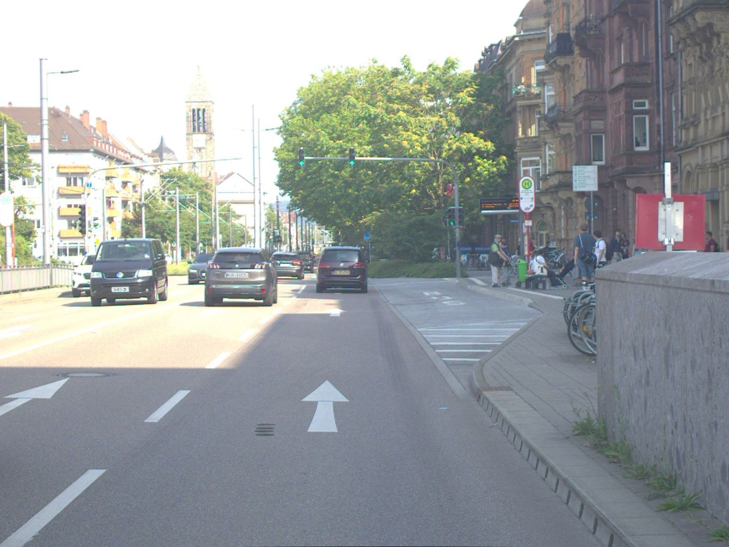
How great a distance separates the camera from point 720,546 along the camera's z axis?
24.8 feet

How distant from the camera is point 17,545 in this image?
27.3ft

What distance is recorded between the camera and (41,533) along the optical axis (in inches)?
340

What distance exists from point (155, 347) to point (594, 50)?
5673 cm

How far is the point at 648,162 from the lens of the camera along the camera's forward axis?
63807 millimetres

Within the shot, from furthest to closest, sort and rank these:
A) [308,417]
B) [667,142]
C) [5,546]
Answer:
[667,142] → [308,417] → [5,546]

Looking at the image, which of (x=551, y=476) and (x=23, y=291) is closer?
(x=551, y=476)

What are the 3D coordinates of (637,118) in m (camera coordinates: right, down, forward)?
(11.46, -6.47, 65.50)

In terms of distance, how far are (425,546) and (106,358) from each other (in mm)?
13901

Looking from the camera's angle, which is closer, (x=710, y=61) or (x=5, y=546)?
(x=5, y=546)

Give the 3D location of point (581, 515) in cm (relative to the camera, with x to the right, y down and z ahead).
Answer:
(129, 142, 925)

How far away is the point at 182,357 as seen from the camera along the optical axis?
2185cm

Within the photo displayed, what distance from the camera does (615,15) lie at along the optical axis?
76.7 meters

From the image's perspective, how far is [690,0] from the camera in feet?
178

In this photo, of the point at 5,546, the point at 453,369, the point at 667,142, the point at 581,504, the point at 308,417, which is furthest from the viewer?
the point at 667,142

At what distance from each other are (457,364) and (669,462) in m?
11.6

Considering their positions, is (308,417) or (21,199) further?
(21,199)

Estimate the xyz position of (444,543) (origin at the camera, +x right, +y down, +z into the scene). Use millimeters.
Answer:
(431, 1441, 8396)

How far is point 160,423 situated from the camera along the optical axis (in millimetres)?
13912

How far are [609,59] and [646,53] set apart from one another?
7529mm

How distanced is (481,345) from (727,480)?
16.2 m

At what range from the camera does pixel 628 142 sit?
2617 inches

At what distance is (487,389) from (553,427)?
3.78 meters
